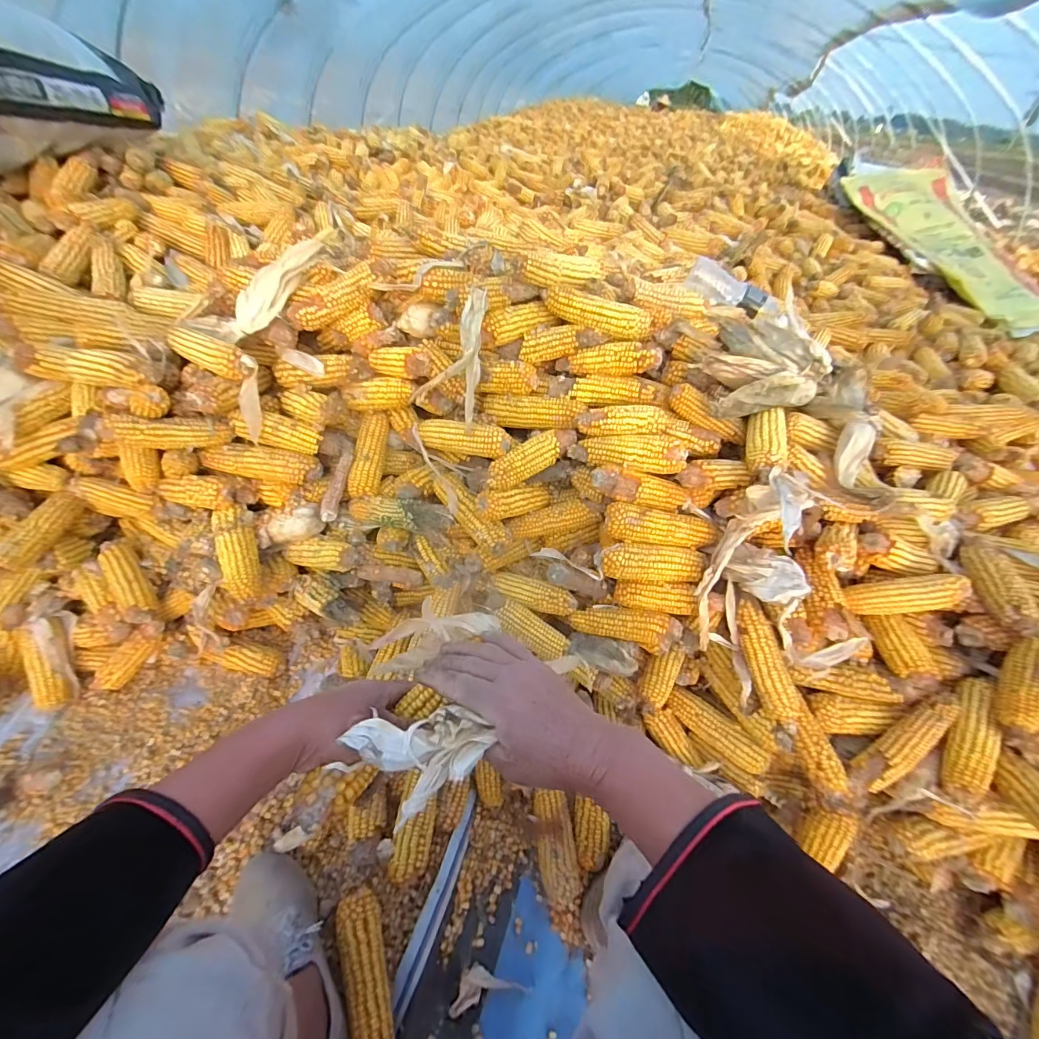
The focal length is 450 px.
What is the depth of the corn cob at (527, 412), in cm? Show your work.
Endpoints: (481, 411), (585, 411)
True size ≈ 17.3 cm
Size in pixels = 585 - 481 = 104 px
Depth = focal length · true size / size in pixels = 450 · 17.3 / 104 = 74.9 cm
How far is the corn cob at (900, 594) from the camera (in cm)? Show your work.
Endpoints: (845, 601), (972, 590)
True size ≈ 18.6 cm
Size in pixels = √((972 - 845)² + (601 - 590)²) = 127 px
Depth = focal length · true size / size in pixels = 450 · 18.6 / 127 = 65.9 cm
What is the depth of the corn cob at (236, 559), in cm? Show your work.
Endpoints: (226, 504), (243, 603)
True size ≈ 15.7 cm
Size in pixels = √((243 - 226)² + (603 - 504)²) = 100 px
Depth = focal length · true size / size in pixels = 450 · 15.7 / 100 = 70.7 cm
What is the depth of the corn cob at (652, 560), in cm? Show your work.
Endpoints: (600, 561), (704, 567)
True size ≈ 15.5 cm
Size in pixels = √((704 - 600)² + (567 - 561)²) = 104 px
Depth = focal length · true size / size in pixels = 450 · 15.5 / 104 = 67.1 cm
